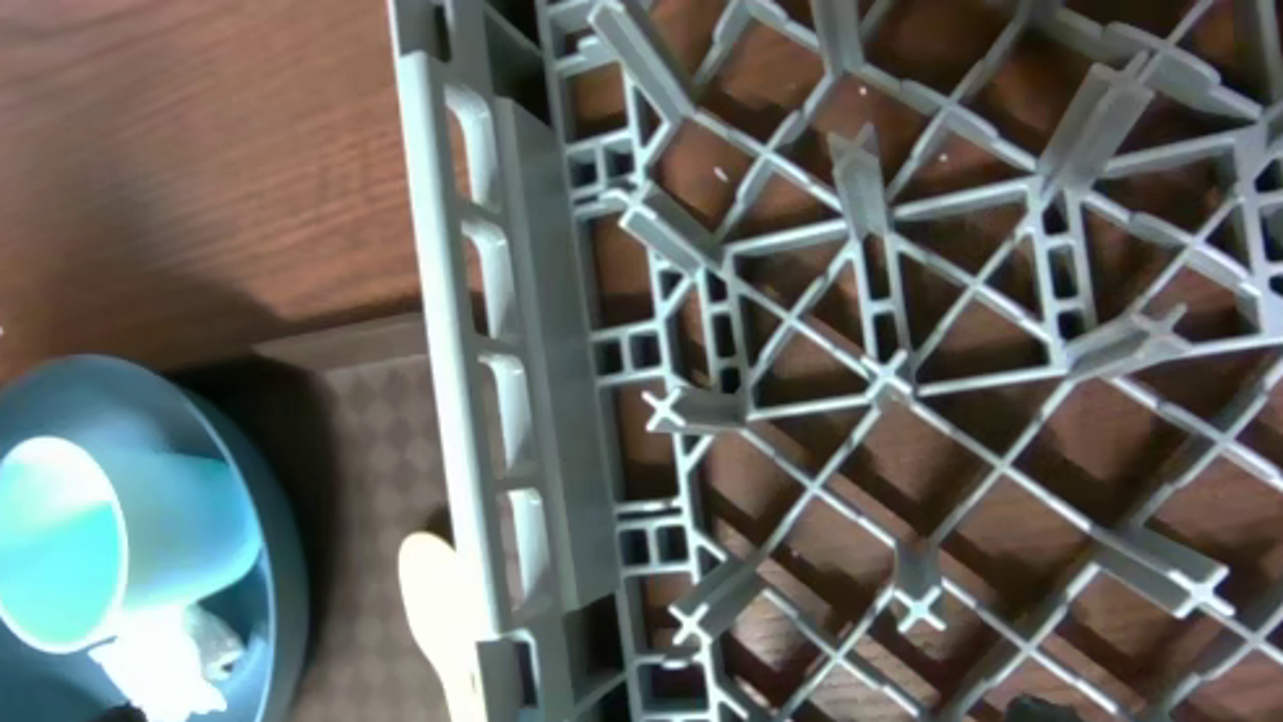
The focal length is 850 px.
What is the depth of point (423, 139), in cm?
22.4
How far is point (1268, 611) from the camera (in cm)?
22.3
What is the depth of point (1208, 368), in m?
0.233
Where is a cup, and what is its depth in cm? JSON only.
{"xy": [87, 572], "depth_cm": 33.2}
